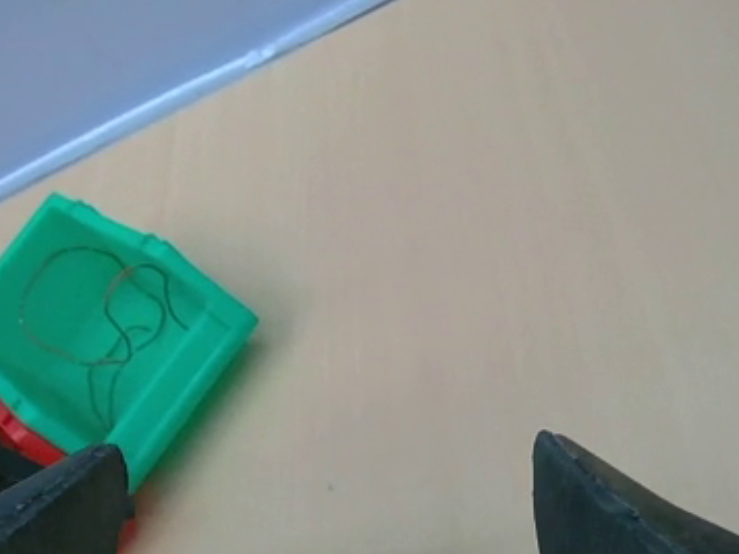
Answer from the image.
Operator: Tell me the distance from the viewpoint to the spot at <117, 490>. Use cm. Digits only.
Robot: 14.0
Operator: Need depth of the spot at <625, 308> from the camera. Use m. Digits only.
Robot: 0.378
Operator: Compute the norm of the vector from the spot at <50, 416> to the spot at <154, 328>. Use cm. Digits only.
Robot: 11.4
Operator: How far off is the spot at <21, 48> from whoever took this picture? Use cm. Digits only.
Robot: 66.7
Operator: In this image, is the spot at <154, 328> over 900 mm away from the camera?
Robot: no
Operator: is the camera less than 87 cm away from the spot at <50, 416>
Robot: yes
